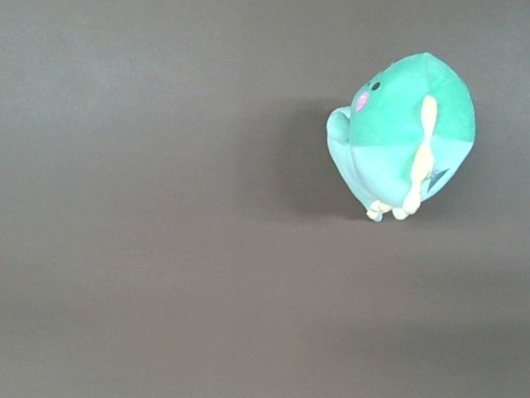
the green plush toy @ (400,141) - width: 10.8cm
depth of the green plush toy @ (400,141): 38.4cm
